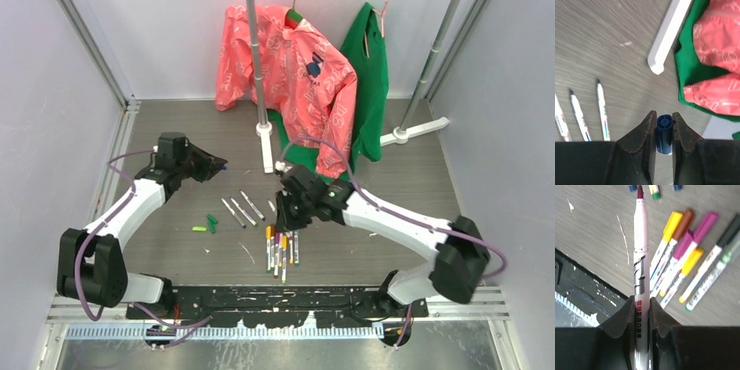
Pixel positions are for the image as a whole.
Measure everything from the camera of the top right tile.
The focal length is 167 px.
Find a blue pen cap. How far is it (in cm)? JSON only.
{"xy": [663, 133], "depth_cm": 12.2}
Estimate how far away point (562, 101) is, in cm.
22.0
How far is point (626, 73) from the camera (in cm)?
29.0
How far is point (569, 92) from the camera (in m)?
0.223
